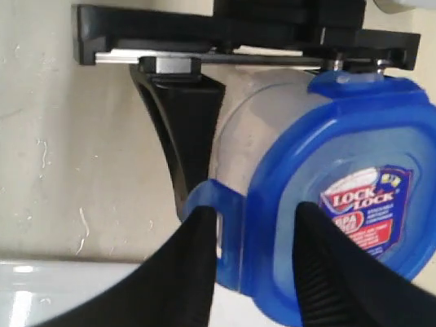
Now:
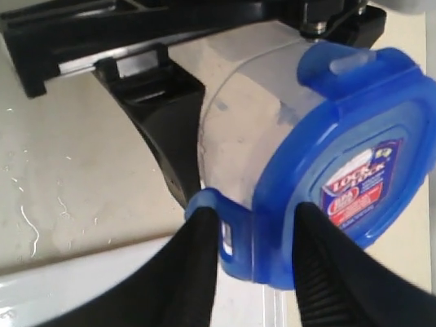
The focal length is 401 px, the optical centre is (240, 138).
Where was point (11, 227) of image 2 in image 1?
[68, 220]
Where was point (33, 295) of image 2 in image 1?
[69, 288]
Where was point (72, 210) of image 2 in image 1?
[120, 218]
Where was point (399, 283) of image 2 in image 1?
on the gripper
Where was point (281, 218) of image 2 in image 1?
moved
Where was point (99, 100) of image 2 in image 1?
hidden
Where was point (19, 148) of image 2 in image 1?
[91, 153]
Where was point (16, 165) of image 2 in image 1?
[86, 167]
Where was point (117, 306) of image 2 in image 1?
on the gripper
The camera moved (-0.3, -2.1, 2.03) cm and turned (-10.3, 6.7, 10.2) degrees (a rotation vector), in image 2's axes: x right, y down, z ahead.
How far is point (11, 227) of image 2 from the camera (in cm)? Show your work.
In image 1: (68, 220)
Lens distortion: small
With the camera's turn undone = (68, 220) rotated by (10.3, -6.7, -10.2) degrees = (27, 184)
Disparity in y = 184 − 227 = -43 px
Pixels from centre = 184 − 138 = 46 px
Depth = (focal length × move down − pixels from centre × move ahead) ÷ disparity = (401 × (-2.1) − 46 × 2.03) ÷ (-43) = (-842.1 − 93.38) ÷ (-43) = -935.48 ÷ (-43) = 21.8 cm
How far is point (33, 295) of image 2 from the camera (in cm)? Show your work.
In image 1: (69, 288)
Lens distortion: small
With the camera's turn undone = (69, 288) rotated by (10.3, -6.7, -10.2) degrees = (46, 248)
Disparity in y = 248 − 295 = -47 px
Pixels from centre = 248 − 138 = 110 px
Depth = (focal length × move down − pixels from centre × move ahead) ÷ disparity = (401 × (-2.1) − 110 × 2.03) ÷ (-47) = (-842.1 − 223.3) ÷ (-47) = -1065.4 ÷ (-47) = 22.7 cm
